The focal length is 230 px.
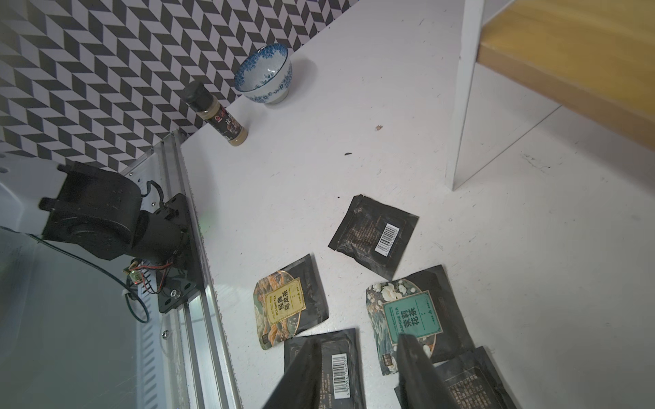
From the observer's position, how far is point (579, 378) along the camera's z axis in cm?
17.8

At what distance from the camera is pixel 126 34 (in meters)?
0.396

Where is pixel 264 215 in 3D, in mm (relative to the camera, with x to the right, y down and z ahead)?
(-119, 2, 343)

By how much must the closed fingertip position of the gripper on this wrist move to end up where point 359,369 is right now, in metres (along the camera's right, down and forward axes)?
(0.014, 0.093, 0.131)

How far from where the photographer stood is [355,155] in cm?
33.6

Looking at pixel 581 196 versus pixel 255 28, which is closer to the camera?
pixel 581 196

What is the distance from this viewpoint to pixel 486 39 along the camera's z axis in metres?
0.129

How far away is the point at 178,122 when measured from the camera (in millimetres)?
517

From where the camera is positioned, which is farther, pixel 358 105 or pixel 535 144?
pixel 358 105

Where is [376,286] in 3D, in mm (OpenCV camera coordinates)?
(35, 75, 251)

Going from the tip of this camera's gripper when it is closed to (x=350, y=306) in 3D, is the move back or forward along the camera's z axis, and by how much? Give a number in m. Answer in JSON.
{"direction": "forward", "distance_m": 0.159}

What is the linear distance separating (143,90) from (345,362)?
58.9 cm

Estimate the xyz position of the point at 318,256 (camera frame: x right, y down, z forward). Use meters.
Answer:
(-0.032, 0.051, 0.290)

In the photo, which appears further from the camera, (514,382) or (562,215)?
(562,215)

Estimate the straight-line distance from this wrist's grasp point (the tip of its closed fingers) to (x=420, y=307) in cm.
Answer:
15.8

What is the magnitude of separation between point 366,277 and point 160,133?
22.10 inches

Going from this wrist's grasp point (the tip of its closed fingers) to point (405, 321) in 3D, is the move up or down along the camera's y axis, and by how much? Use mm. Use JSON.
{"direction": "down", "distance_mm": 50}

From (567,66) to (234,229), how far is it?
1.232 feet

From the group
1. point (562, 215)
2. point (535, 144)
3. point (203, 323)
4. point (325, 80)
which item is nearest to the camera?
point (562, 215)

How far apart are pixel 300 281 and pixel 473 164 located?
0.247 meters

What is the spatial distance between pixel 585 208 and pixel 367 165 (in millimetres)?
232

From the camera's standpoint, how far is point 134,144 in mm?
506

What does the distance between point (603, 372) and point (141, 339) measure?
51.1 centimetres

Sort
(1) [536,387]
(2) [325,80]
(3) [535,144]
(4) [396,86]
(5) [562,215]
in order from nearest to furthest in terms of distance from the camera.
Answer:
(1) [536,387] → (5) [562,215] → (3) [535,144] → (4) [396,86] → (2) [325,80]

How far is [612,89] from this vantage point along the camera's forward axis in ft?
0.317

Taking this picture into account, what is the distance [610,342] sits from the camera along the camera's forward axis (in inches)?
7.14

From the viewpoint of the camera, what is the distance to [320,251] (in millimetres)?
292
